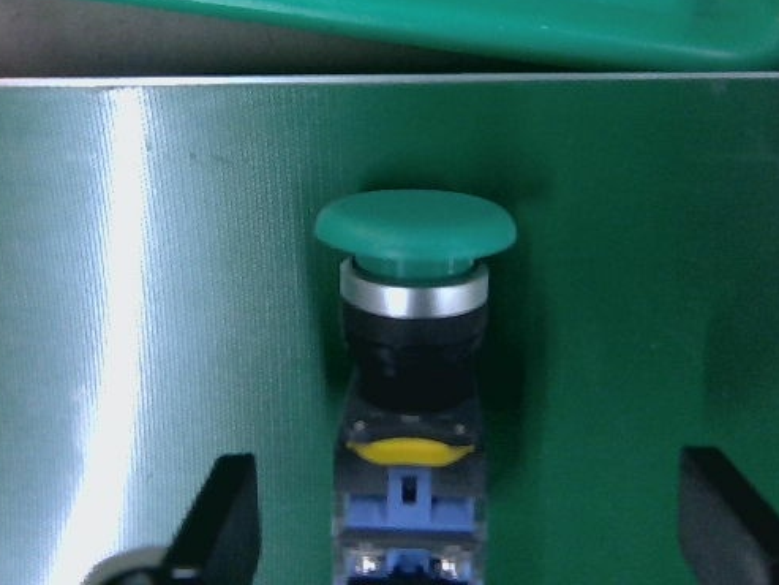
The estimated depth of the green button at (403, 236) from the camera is 14.4 cm.
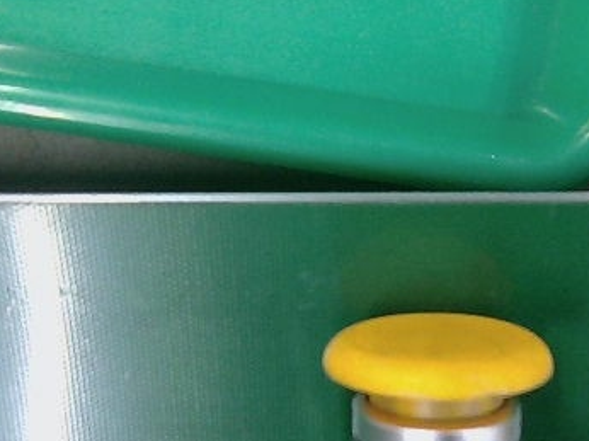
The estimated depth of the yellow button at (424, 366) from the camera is 13.4 cm.
